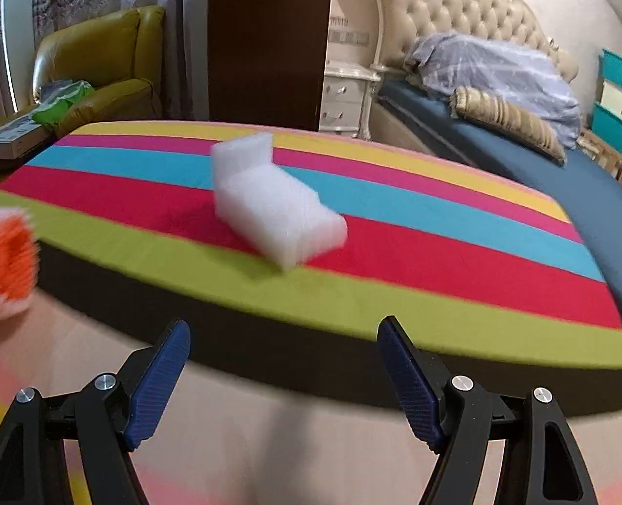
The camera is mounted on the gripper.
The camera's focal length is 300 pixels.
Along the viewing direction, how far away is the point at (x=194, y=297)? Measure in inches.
Roughly 6.7 in.

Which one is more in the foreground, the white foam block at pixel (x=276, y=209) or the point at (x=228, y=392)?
Closer: the point at (x=228, y=392)

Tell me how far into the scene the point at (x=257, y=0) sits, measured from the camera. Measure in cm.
47.2 cm or so.

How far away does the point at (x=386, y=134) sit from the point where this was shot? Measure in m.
Roughly 1.564 m from the viewpoint.

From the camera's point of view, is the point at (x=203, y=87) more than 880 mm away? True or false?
True

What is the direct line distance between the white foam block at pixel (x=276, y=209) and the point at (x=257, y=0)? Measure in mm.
590 mm or so.

